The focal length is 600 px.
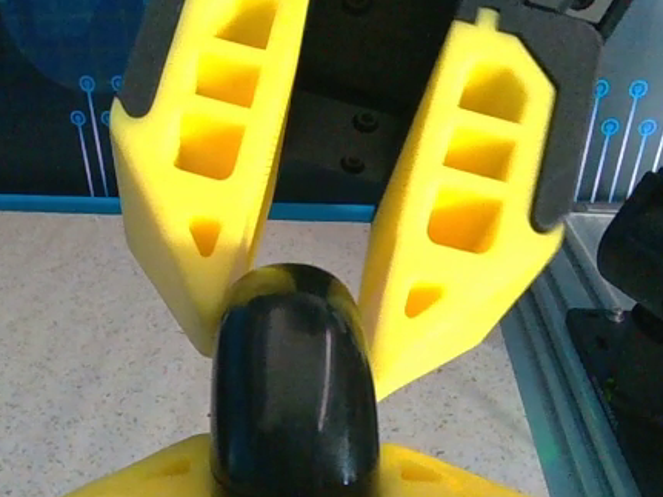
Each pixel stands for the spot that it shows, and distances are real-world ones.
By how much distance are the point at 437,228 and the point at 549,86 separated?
0.030 m

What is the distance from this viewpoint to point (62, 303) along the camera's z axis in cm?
49.6

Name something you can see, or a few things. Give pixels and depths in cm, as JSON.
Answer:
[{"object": "shiny black oval charging case", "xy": [291, 414], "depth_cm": 6.4}]

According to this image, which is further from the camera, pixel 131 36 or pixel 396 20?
pixel 131 36

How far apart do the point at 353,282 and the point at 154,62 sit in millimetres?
442

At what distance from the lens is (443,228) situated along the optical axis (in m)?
0.100

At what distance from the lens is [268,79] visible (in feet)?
0.315

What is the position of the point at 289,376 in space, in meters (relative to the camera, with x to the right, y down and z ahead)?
(-0.005, 0.014, 0.065)

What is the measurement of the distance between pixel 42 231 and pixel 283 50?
23.32 inches

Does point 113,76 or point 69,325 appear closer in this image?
point 69,325

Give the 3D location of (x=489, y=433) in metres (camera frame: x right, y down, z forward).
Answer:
(0.098, 0.115, 0.378)

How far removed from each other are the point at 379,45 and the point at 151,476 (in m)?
0.101

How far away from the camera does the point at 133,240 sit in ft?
0.329

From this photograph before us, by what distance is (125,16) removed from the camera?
0.604m

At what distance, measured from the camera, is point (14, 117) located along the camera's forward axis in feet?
2.181

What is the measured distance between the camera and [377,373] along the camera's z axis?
0.086 metres

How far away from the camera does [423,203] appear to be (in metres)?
0.092

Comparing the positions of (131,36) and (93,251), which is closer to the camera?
(93,251)
